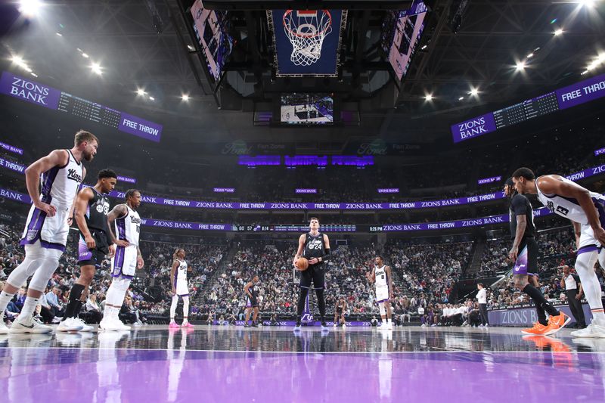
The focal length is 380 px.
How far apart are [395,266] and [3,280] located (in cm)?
2401

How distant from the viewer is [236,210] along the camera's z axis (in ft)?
105

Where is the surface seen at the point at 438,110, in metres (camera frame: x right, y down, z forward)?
(9.25, -6.23, 26.19)

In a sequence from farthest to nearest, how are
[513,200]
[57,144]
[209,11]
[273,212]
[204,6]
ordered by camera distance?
[273,212] → [57,144] → [209,11] → [204,6] → [513,200]

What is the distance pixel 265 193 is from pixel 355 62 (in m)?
20.3

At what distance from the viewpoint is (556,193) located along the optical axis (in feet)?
13.4

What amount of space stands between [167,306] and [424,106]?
774 inches

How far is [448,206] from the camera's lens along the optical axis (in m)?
30.4

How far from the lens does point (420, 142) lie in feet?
108

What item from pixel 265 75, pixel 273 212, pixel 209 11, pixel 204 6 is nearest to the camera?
pixel 204 6

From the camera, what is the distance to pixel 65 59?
20422 mm

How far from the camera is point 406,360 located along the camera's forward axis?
7.48 feet

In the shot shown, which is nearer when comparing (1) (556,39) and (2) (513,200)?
(2) (513,200)

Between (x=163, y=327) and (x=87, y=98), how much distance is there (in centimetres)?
2095

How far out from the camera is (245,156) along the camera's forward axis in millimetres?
33750

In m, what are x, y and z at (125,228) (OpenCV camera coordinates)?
(-2.75, 0.42, 5.95)

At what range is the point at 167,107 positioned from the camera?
2611 cm

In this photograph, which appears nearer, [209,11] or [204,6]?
[204,6]

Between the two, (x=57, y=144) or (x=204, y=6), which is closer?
(x=204, y=6)

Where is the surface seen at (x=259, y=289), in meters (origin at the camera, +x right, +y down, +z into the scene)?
(-2.41, 5.00, 21.72)

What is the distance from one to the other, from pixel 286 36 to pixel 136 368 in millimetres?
11777

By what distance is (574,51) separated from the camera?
1883 cm

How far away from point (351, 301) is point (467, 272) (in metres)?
9.40
